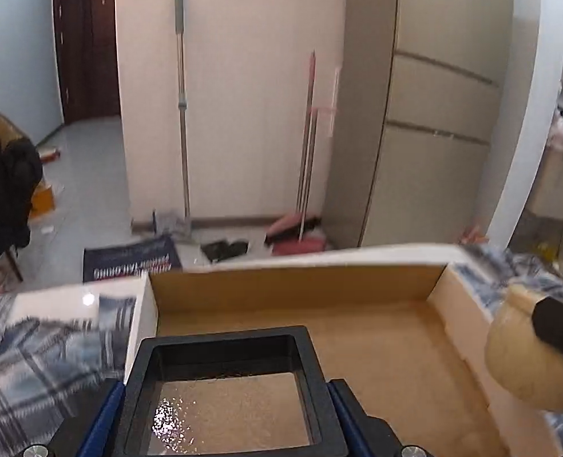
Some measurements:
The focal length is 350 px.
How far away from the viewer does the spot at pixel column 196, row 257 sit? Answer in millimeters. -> 1539mm
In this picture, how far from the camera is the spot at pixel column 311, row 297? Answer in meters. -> 0.251m
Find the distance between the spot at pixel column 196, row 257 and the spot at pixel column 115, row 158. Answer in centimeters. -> 152.1cm
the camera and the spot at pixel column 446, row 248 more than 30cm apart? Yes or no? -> yes
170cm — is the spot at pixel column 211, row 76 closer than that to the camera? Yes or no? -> yes
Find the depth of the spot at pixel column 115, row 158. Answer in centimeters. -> 253.4cm
